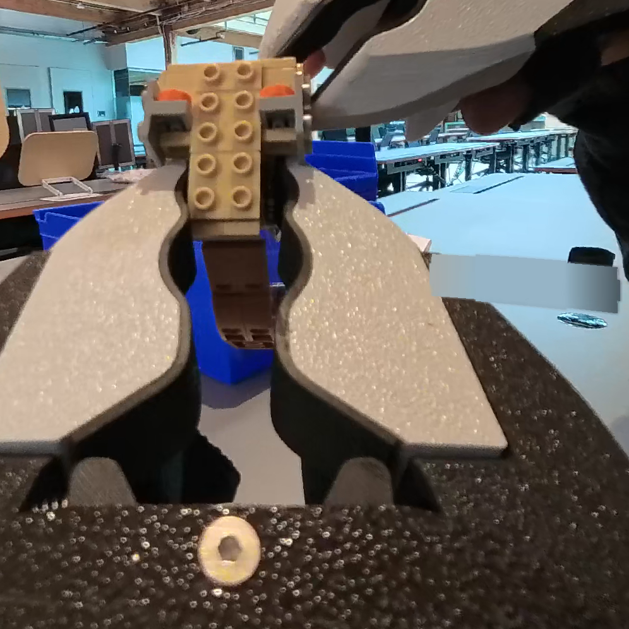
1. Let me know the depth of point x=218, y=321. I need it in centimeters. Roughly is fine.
Roughly 14 cm from the viewpoint.
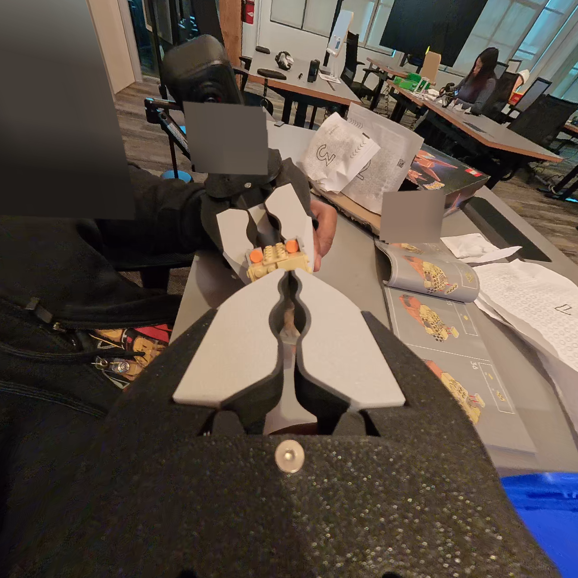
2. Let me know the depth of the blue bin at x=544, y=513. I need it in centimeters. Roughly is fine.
Roughly 20 cm from the viewpoint.
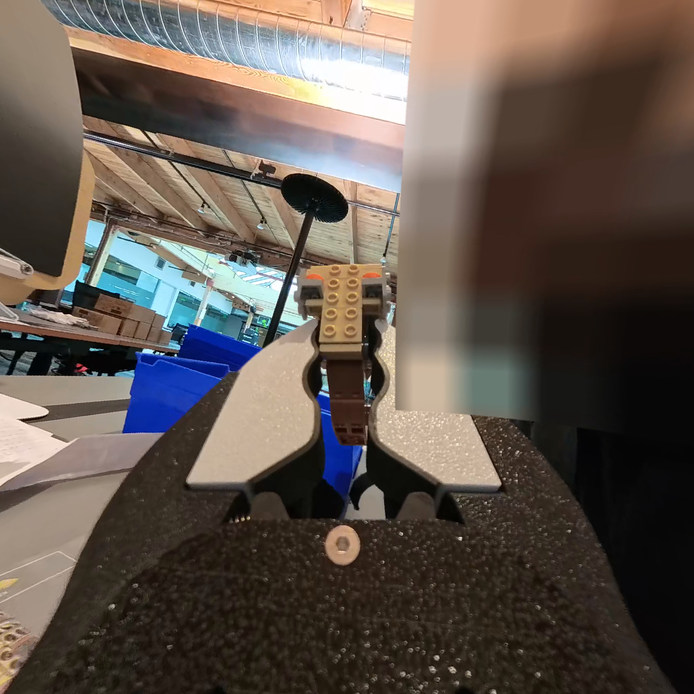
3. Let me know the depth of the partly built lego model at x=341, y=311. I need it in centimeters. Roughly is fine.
Roughly 11 cm from the viewpoint.
